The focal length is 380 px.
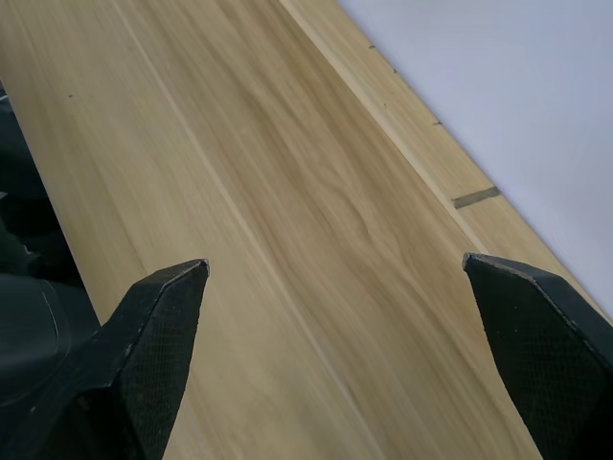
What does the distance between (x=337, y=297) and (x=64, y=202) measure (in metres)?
0.181

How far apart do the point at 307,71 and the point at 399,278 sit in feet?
0.603

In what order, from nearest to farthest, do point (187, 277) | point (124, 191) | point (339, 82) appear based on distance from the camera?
point (187, 277)
point (124, 191)
point (339, 82)

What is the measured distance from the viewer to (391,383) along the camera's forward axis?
211 mm

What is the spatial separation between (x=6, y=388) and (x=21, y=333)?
3.9 centimetres

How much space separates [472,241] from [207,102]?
216 mm

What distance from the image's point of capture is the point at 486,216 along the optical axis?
266mm

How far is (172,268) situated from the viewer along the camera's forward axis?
0.090 meters

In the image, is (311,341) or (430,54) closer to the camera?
(311,341)

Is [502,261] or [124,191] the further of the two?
[124,191]

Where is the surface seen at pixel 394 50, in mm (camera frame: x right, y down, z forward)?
(78, -161, 334)

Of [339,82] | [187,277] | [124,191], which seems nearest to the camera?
[187,277]

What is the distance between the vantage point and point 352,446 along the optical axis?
7.71 inches

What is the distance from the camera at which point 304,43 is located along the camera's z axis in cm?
32.0

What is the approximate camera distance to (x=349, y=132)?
0.283 meters

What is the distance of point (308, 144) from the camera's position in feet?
0.902

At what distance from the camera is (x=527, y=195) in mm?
278

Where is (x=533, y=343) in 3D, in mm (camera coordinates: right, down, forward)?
(45, 23, 73)

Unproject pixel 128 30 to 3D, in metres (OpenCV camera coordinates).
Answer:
(-0.146, -0.161, 0.300)

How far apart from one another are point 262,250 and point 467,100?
206mm

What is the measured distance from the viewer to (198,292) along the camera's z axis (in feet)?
0.308

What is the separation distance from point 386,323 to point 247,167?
0.455 feet

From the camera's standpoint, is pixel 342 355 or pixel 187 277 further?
pixel 342 355
